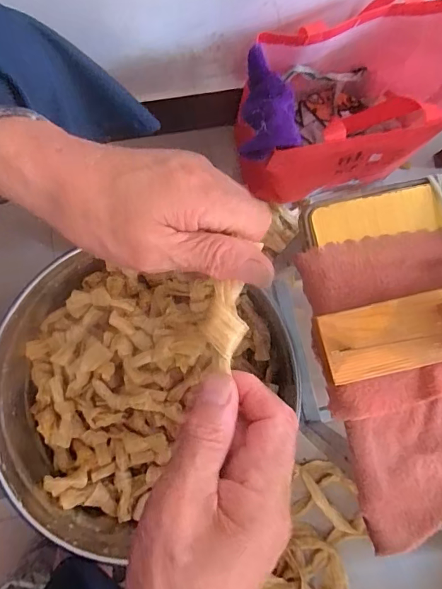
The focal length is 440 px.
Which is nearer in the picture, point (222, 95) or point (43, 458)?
point (43, 458)

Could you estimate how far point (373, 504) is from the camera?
1.018 feet

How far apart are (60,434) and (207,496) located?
316 millimetres

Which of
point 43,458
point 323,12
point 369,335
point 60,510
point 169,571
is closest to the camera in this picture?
point 169,571

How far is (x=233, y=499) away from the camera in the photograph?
0.674ft

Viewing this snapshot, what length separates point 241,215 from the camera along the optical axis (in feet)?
0.73

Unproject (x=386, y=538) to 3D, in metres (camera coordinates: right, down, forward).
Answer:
(0.108, 0.158, 0.309)

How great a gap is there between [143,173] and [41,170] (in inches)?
1.99

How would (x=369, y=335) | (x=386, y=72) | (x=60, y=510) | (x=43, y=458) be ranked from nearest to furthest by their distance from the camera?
(x=369, y=335), (x=60, y=510), (x=43, y=458), (x=386, y=72)

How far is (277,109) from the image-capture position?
47.4 cm

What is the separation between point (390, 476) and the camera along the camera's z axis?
31.0cm

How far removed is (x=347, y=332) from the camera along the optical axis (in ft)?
0.98

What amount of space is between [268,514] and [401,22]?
1.998ft

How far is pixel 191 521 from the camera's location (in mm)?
199

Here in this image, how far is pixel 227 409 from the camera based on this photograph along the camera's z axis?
223 mm

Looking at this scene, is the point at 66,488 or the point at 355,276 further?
the point at 66,488

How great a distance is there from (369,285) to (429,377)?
0.07 metres

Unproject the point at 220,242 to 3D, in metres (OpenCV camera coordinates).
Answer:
(0.000, -0.027, 0.224)

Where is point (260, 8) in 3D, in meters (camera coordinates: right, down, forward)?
(0.050, -0.356, 0.509)

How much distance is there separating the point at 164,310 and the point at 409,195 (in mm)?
255

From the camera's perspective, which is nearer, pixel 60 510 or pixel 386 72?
pixel 60 510

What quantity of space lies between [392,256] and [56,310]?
1.186 ft

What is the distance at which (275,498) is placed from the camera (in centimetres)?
20.6
